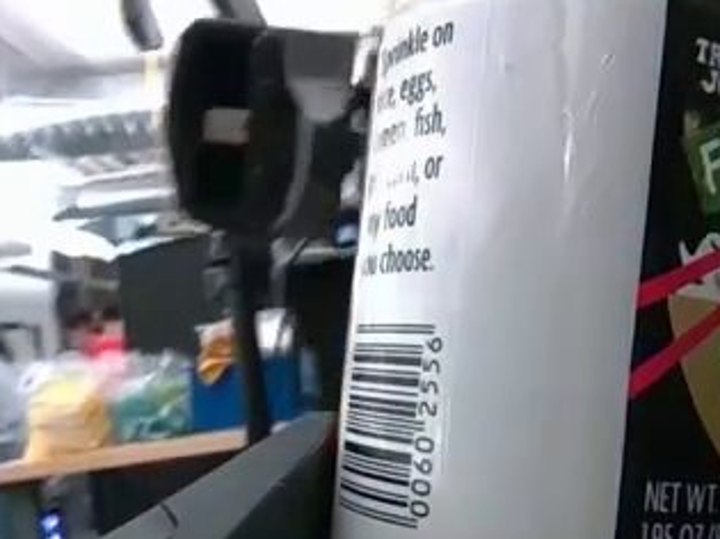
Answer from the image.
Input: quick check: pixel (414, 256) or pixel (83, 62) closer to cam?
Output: Pixel (414, 256).
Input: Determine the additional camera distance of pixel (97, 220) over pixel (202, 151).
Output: 4.882 m.
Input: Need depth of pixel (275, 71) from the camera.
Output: 0.226 m.
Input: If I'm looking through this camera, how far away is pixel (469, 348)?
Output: 0.077 m.
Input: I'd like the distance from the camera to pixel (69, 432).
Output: 2.349 m.
